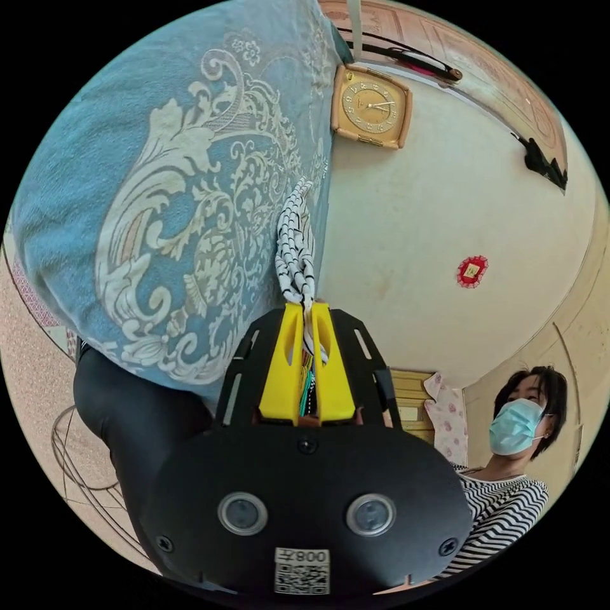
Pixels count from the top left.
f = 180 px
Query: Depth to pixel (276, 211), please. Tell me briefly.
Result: Pixel (276, 211) is at a depth of 0.36 m.
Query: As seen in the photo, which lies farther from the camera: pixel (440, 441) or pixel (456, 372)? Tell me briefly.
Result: Of pixel (440, 441) and pixel (456, 372), the more remote from the camera is pixel (456, 372).
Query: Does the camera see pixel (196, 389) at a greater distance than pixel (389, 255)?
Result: No
